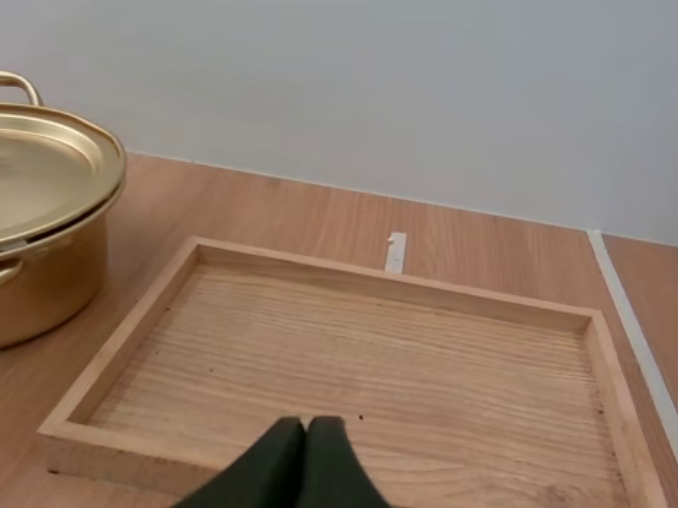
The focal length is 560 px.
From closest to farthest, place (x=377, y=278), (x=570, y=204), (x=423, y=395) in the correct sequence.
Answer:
(x=423, y=395) < (x=377, y=278) < (x=570, y=204)

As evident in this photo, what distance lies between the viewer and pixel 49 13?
453 millimetres

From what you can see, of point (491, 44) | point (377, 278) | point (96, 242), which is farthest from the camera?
point (491, 44)

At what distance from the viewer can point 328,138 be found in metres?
0.468

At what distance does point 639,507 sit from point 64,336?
0.296 meters

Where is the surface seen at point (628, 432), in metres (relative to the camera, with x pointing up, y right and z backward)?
(-0.085, 0.138, -0.253)

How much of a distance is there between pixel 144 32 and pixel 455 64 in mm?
238

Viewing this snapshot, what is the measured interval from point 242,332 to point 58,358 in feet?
0.308

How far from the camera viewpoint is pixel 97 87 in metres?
0.479

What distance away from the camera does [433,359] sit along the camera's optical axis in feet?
1.004

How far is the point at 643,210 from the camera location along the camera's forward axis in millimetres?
454

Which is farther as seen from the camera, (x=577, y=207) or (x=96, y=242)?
(x=577, y=207)

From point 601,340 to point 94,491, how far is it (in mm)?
268

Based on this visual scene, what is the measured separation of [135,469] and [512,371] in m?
0.196

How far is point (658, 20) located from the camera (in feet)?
1.249

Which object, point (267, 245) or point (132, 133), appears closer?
point (267, 245)

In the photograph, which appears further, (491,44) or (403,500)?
(491,44)

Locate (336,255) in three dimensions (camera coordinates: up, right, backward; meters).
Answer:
(-0.001, -0.001, -0.400)

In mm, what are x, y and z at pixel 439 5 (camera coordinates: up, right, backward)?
(174, 71, -400)

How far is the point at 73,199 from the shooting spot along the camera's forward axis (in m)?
0.287

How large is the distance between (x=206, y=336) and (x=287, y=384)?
55 mm

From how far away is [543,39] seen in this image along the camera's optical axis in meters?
0.400

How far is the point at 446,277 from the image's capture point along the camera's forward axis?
1.286ft
